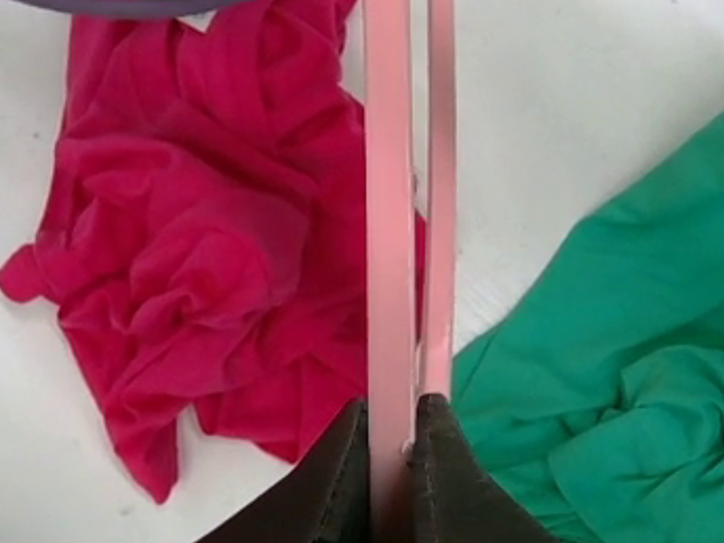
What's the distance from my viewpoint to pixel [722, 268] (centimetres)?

around 42.8 centimetres

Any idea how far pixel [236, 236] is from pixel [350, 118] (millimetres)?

around 99 millimetres

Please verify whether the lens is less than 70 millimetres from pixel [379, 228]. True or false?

false

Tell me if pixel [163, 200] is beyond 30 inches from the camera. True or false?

false

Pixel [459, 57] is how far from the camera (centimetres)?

around 47.6 centimetres

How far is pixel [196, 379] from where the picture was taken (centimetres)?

around 38.1 centimetres

